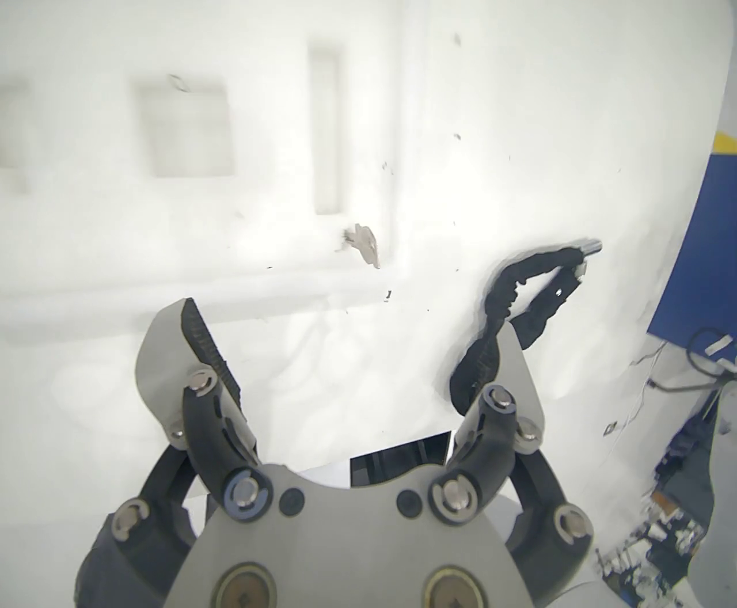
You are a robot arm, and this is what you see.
Is the camera more than 400 millimeters away from the surface at (424, 46)? No
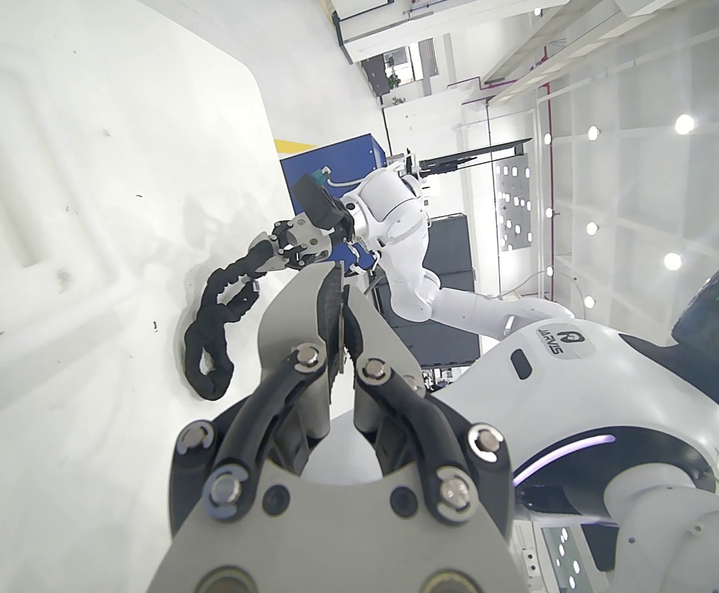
Is the camera more than 9000 millimeters away from the surface at (539, 86)? No
